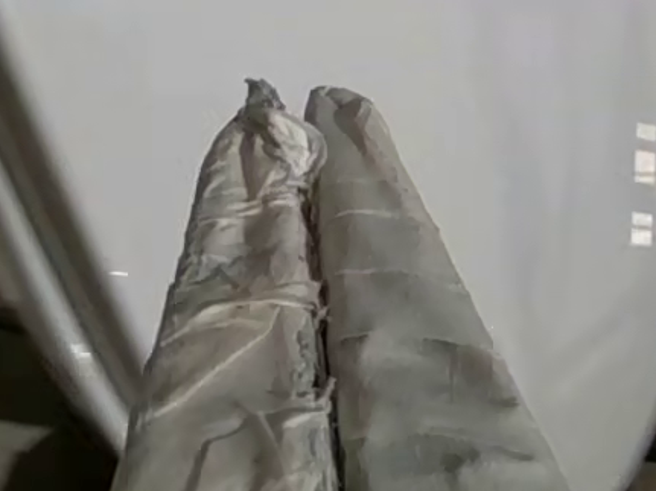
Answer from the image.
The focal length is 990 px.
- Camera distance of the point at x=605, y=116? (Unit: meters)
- It's roughly 0.484 m from the lens.
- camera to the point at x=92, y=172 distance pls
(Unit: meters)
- About 0.301 m from the camera.
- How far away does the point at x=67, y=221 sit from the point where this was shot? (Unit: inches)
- 11.8 in from the camera.
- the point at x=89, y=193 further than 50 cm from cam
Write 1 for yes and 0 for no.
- 0
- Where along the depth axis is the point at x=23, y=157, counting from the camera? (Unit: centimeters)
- The depth is 29.2 cm.
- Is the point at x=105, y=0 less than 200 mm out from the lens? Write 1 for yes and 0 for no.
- 0
